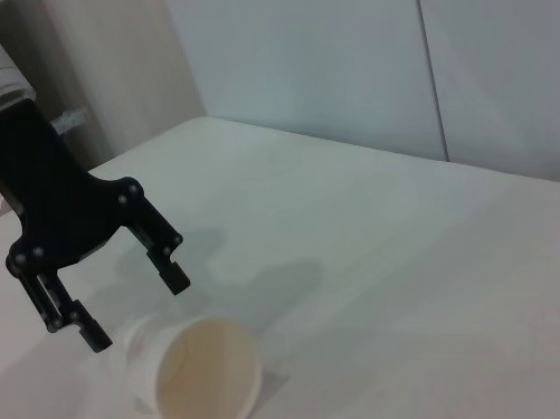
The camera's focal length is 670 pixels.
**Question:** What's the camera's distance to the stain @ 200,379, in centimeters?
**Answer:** Around 42.3cm.

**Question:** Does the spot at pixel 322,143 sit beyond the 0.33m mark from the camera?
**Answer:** Yes

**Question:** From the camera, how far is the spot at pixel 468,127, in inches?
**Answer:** Looks like 23.2in.

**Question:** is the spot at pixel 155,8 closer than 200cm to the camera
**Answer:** Yes

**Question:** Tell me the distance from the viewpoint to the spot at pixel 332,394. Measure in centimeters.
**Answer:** 41.1cm, roughly.

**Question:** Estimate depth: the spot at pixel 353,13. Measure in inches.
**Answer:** 24.6in.

